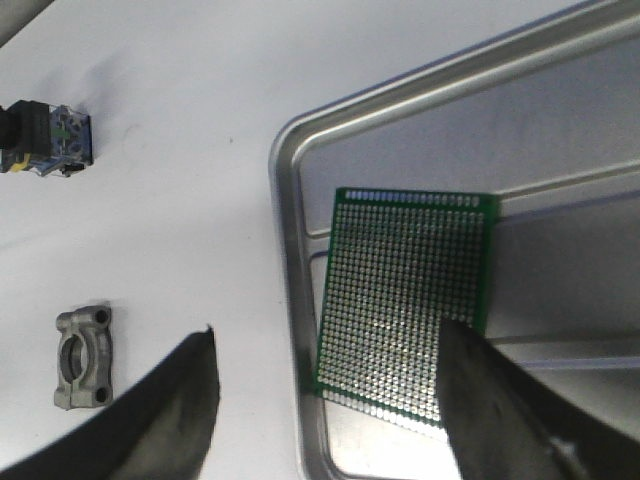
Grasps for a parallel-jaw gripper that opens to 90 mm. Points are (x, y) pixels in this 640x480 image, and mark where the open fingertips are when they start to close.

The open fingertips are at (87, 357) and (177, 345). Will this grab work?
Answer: No

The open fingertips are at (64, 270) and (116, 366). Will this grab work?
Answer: No

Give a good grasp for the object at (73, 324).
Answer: [[81, 280], [85, 439]]

